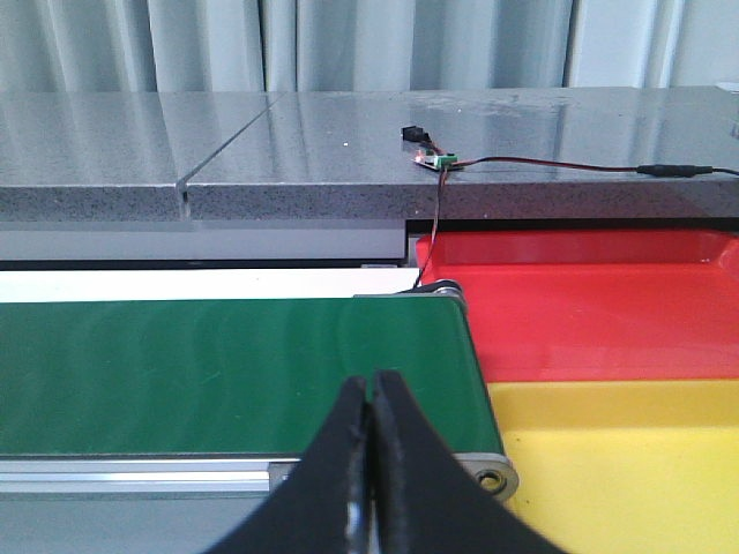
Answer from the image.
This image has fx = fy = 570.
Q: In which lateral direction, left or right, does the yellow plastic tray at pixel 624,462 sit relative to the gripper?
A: Right.
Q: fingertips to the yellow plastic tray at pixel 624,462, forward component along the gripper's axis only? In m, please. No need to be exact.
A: 0.19 meters.
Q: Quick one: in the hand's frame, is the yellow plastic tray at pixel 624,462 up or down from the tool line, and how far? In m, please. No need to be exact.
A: Down 0.16 meters.
